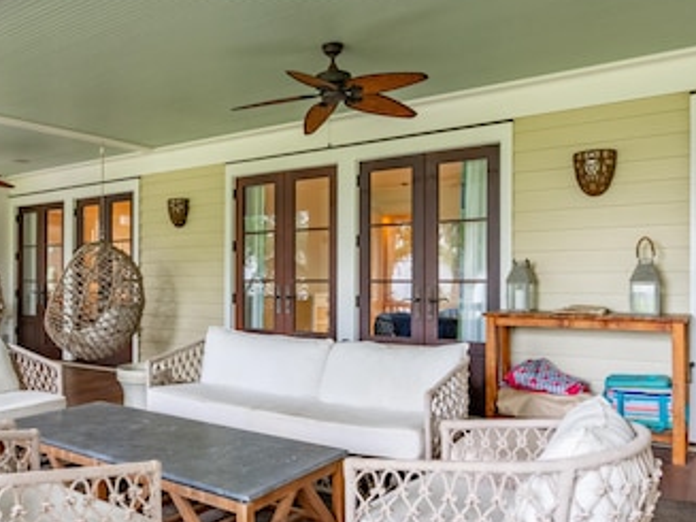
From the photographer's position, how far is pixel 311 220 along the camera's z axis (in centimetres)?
663

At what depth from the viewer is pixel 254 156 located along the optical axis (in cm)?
695

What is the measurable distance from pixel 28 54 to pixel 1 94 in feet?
3.90

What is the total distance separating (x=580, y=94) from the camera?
5385 mm

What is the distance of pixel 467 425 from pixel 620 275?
2.94 meters

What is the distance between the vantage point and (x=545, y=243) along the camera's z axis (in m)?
5.48

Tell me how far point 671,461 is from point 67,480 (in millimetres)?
4244

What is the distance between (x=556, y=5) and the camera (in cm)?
402

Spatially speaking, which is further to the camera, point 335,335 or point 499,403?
point 335,335

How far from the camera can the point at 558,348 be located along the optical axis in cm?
538

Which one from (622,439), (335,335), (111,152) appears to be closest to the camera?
(622,439)

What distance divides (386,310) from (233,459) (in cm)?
360

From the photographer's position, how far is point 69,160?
26.6 ft

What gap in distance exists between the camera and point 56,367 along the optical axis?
4408 millimetres

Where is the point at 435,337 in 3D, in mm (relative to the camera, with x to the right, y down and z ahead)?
(734, 684, 5884)

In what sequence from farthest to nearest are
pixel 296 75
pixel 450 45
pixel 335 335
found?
pixel 335 335 → pixel 450 45 → pixel 296 75

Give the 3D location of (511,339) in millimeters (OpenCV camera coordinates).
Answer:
(1299, 653, 5556)

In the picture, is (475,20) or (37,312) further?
(37,312)

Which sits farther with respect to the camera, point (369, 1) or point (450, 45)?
point (450, 45)

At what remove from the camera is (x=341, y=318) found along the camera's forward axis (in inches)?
249

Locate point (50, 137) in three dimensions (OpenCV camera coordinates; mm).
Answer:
(-3327, -1384, 6826)

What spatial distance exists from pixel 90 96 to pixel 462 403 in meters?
3.96

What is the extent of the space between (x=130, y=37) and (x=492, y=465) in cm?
352
